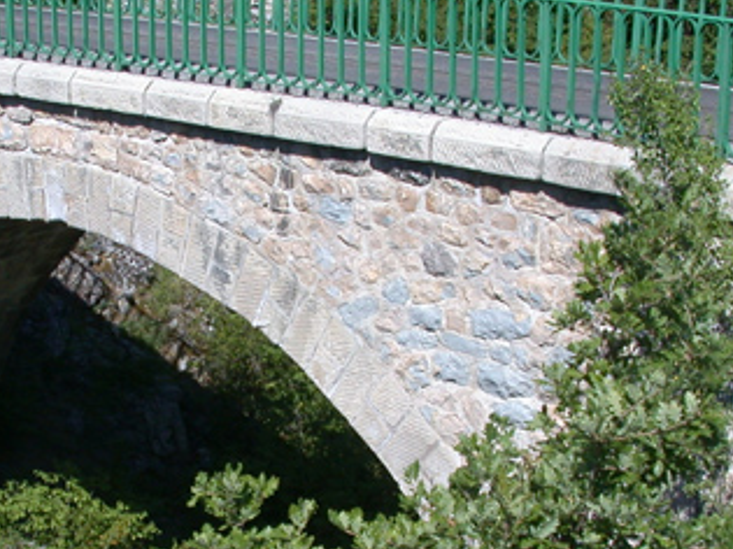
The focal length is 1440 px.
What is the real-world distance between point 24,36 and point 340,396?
11.9 ft

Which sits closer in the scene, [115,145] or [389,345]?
[389,345]

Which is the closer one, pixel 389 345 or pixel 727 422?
pixel 727 422

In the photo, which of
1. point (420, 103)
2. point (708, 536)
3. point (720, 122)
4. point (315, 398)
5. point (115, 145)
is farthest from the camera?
point (315, 398)

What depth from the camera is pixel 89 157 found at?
355 inches

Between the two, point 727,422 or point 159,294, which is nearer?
point 727,422

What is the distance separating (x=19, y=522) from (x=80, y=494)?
0.89m

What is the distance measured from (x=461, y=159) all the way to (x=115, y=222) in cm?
272

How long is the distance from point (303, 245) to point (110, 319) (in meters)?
9.90

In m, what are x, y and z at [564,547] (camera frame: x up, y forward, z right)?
(-0.97, 5.10, 0.70)

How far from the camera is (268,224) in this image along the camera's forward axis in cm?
798

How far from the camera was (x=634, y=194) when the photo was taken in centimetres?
618

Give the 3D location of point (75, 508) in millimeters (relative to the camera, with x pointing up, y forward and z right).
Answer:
(-2126, 12864, -2647)

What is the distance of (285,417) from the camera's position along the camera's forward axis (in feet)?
54.0

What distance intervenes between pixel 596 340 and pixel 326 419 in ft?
34.8

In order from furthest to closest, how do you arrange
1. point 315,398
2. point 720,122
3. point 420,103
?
point 315,398, point 420,103, point 720,122

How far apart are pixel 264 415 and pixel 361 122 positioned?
9464 millimetres

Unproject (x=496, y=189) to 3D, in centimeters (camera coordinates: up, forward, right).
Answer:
(40, 704, 62)

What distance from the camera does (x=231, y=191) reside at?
26.8 feet

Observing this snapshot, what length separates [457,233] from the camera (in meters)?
7.19

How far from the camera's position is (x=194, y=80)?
27.9ft

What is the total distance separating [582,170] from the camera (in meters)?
6.62

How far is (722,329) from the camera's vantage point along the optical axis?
6111mm
